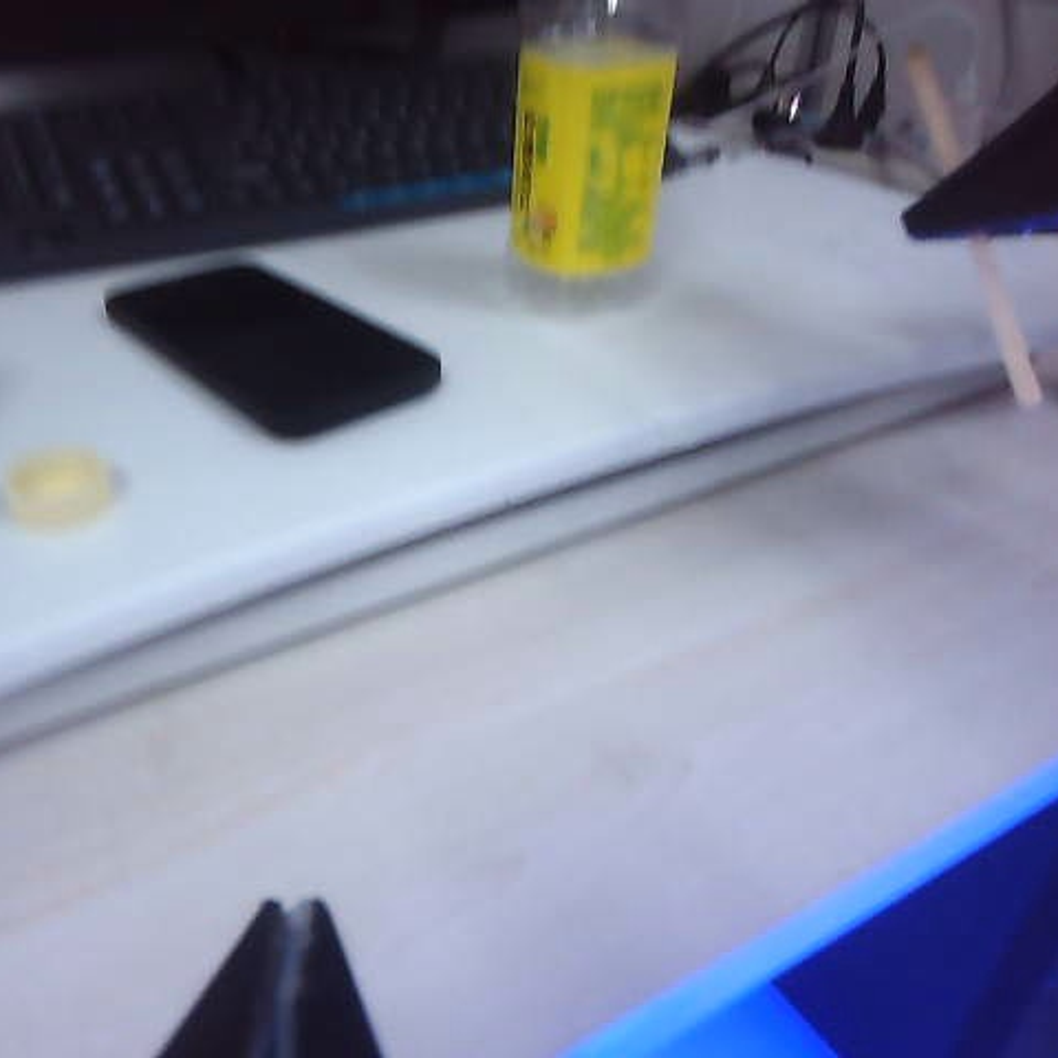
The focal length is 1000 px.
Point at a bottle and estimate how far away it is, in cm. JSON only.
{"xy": [596, 56], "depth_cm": 39.2}
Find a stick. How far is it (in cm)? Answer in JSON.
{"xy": [948, 153], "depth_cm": 35.4}
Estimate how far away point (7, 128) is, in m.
0.55
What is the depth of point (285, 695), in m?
0.34
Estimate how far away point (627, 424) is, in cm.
37.8
